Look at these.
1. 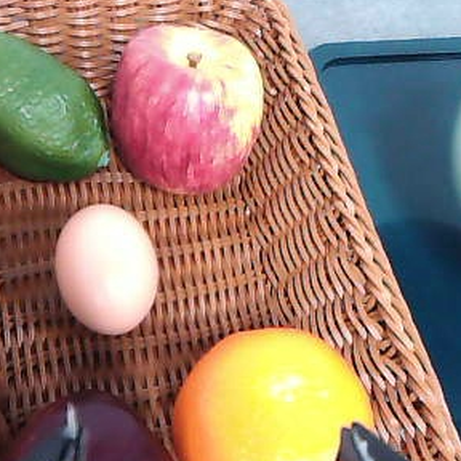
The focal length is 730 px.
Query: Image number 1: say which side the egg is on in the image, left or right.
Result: left
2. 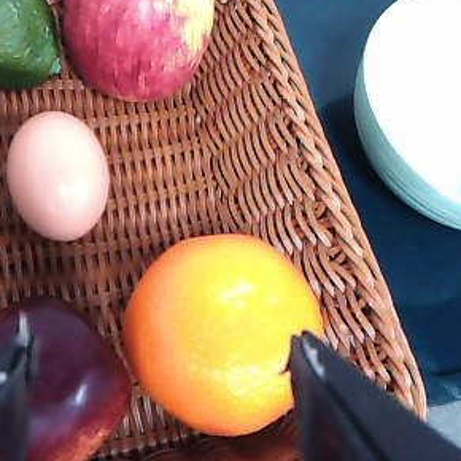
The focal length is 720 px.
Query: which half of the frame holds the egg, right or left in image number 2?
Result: left
